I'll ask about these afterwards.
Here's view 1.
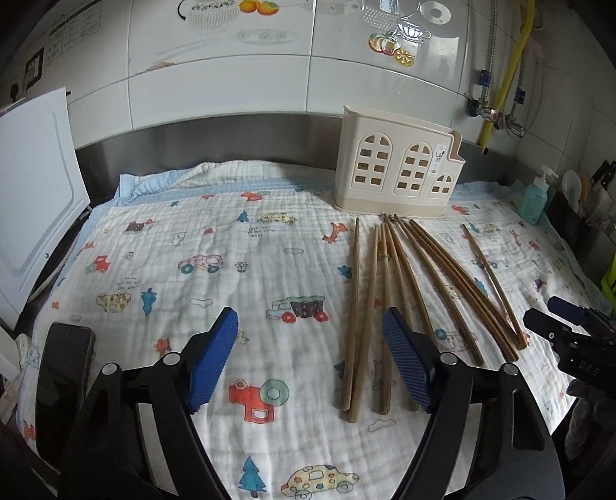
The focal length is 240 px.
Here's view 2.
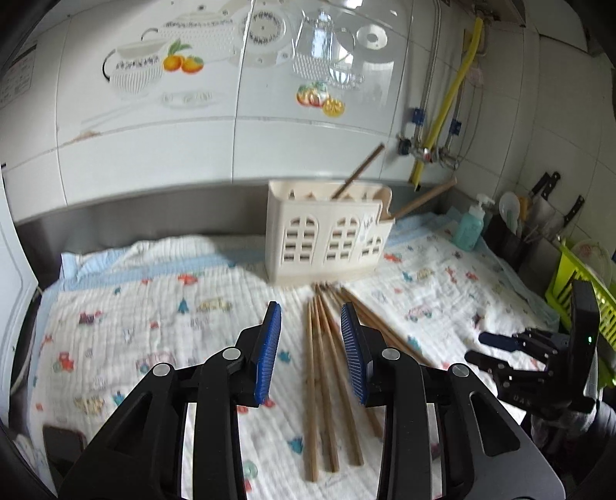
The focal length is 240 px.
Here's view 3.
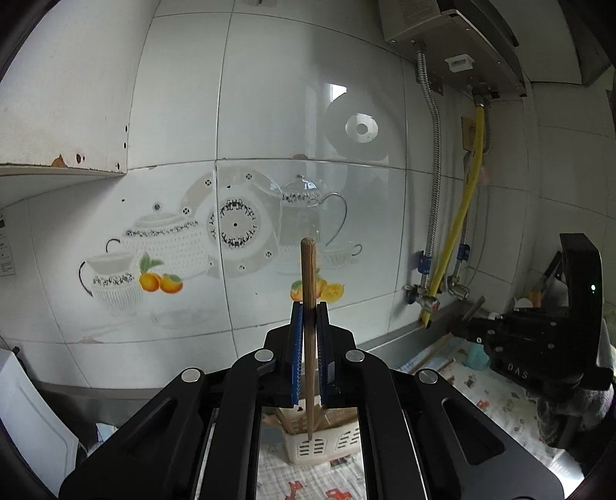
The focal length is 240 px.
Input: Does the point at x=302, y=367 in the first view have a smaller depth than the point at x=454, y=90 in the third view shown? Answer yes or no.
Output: Yes
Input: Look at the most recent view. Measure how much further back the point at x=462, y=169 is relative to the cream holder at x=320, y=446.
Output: 22.2 cm
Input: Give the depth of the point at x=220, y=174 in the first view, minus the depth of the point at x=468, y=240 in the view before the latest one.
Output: -17.9 cm
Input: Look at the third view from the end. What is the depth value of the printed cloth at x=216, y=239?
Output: 26.6 cm
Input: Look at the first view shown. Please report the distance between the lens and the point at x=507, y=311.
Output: 20.7 cm
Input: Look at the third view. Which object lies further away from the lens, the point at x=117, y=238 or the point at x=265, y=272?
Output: The point at x=265, y=272
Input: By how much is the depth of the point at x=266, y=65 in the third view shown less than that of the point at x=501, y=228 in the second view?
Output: 24.8 cm
